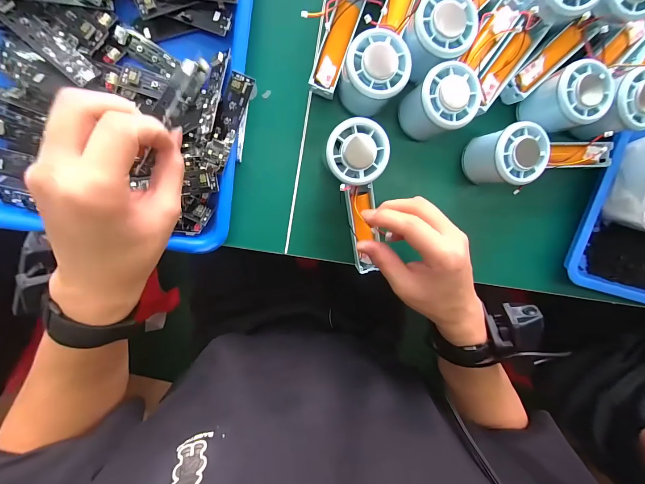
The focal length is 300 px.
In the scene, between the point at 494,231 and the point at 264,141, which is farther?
the point at 494,231

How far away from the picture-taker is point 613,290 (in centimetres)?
33.9

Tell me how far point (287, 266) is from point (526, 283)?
1.283 feet

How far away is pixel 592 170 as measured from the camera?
1.147ft

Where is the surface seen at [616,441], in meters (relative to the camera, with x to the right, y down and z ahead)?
(0.474, 0.322, 0.481)

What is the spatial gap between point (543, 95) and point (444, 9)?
0.133 m

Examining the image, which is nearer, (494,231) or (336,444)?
(336,444)

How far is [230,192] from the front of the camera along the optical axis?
0.297 m

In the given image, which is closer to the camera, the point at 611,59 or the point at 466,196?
the point at 611,59

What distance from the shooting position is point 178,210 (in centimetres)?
21.6

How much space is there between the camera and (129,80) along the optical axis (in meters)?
0.274

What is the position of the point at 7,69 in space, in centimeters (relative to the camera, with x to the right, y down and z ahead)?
(-29.1, -15.9, 27.4)

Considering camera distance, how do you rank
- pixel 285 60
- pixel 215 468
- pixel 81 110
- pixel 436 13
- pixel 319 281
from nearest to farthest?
1. pixel 81 110
2. pixel 215 468
3. pixel 436 13
4. pixel 285 60
5. pixel 319 281

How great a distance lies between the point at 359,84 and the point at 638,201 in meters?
0.301

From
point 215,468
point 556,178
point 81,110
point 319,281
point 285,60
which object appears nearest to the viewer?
point 81,110

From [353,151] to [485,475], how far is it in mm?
293

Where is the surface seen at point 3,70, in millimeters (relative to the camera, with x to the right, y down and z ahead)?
(-295, -158, 275)

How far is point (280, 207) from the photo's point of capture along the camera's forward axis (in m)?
0.332

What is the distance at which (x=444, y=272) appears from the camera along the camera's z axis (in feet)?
0.783

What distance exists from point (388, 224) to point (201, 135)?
198mm

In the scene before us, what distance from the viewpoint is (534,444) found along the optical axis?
298 mm

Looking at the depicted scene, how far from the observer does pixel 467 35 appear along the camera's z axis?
0.262m

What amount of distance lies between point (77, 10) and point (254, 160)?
0.193m
